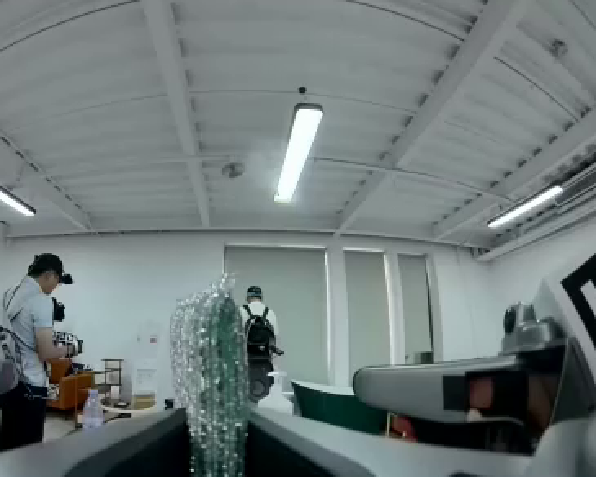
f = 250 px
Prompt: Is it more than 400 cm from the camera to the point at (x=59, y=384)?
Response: no

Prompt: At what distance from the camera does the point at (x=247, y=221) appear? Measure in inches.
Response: 136.2 in

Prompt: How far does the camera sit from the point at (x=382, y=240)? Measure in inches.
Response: 165.5 in

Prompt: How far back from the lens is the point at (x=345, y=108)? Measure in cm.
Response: 199.8 cm

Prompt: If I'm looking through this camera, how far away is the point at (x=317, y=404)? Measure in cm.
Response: 236.6 cm

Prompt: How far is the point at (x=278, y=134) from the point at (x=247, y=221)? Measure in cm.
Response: 154.5 cm

